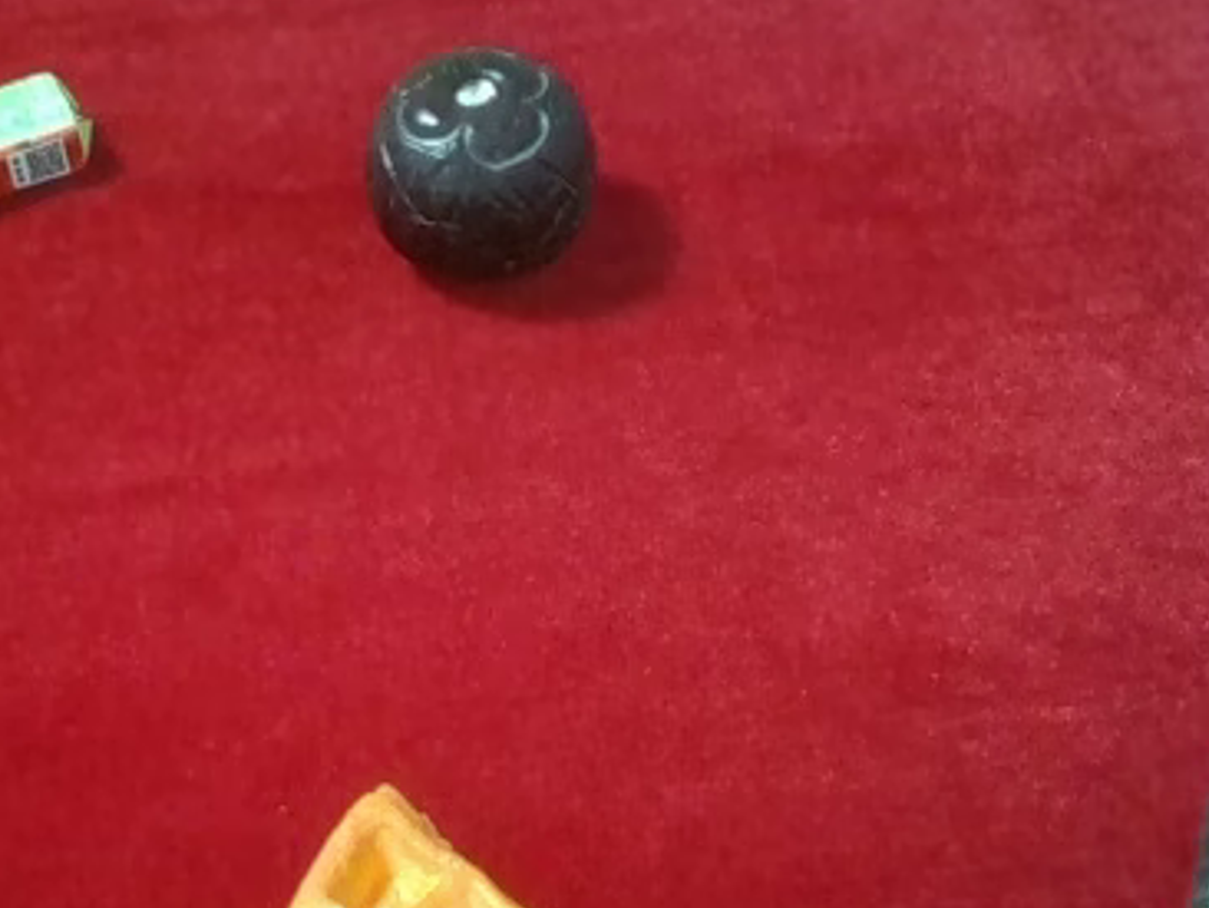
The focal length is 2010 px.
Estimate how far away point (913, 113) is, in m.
0.564
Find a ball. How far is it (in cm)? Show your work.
Position in the image: (487, 160)
Edges: (482, 47), (482, 279)
Size in pixels = 279 - 47 = 232 px
Actual size ~ 5.9 cm
Distance from the camera = focal length * actual size / size in pixels = 2010 * 5.9 / 232 = 51.1 cm
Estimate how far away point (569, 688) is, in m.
0.447
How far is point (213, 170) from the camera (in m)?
0.570
